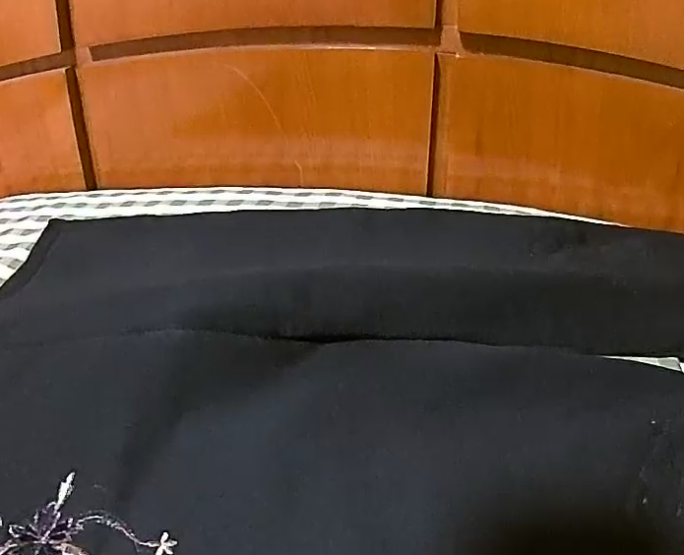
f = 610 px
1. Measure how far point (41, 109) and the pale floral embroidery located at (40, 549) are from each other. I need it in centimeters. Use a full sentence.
Point (41, 109) and the pale floral embroidery located at (40, 549) are 49.1 centimeters apart.
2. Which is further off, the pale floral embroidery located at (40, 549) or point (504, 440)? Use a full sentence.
Of the two, the pale floral embroidery located at (40, 549) and point (504, 440), the farther is point (504, 440).
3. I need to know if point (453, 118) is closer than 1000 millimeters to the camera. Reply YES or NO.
YES
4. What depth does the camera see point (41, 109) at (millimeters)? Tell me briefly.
The camera is separated from point (41, 109) by 561 millimeters.
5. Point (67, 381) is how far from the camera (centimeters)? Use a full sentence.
The estimated depth of point (67, 381) from the camera is 30.3 centimeters.
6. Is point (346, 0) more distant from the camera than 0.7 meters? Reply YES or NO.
NO
